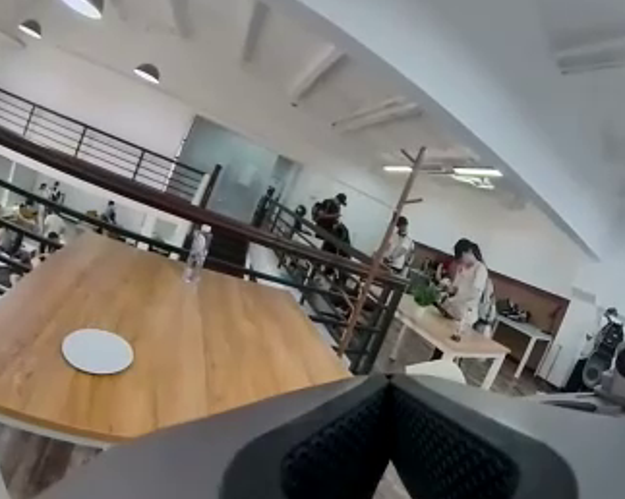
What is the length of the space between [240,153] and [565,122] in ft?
20.80

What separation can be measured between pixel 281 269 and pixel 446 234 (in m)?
3.35

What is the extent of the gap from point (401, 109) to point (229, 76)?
3847 millimetres

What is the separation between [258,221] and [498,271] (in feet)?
16.59

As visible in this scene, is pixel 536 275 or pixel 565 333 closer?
pixel 565 333

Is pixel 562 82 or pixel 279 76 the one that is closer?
pixel 562 82

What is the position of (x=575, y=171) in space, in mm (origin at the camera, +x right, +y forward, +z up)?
(2637, 2141, 805)

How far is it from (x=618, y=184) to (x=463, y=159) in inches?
100.02

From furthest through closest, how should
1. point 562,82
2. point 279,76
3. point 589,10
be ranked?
1. point 279,76
2. point 562,82
3. point 589,10

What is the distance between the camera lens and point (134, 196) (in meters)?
1.30

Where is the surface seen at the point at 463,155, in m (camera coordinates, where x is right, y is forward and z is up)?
(2.528, 4.388, 1.631)

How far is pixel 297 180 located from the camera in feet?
23.43

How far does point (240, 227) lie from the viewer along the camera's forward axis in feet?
4.78

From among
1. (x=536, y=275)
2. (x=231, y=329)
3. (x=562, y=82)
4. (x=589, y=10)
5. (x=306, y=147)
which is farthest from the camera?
(x=306, y=147)

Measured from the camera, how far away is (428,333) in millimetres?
1696

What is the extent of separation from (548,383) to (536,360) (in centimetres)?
39.6

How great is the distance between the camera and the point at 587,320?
278.9 cm

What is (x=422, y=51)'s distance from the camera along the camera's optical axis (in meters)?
1.42

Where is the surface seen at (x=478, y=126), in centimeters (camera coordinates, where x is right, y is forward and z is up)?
(106.5, 161.5, 82.4)

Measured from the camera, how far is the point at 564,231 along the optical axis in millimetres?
2388

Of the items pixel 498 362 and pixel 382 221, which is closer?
pixel 498 362

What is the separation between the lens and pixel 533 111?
5.904ft

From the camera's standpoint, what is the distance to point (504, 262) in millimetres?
4228
